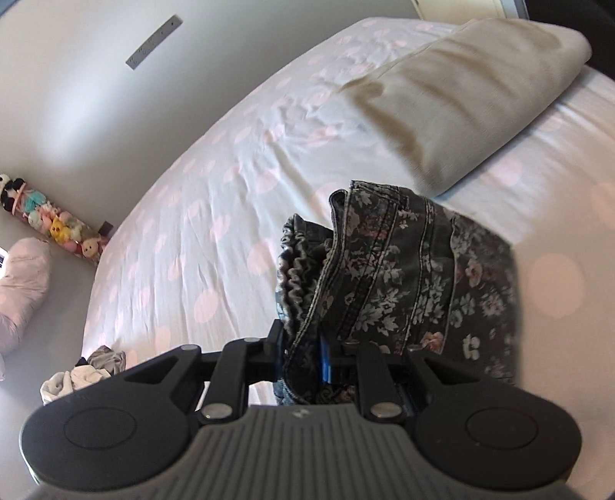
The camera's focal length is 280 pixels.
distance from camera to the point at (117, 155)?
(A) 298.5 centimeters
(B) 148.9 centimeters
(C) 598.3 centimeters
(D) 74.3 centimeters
B

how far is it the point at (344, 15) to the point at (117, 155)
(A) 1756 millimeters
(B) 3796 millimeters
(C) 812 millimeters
A

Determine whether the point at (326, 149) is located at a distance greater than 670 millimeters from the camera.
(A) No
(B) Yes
A

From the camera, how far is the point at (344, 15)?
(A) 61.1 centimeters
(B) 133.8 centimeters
B

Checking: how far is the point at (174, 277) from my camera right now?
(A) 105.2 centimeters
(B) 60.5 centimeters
B

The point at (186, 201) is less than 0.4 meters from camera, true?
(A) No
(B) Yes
A

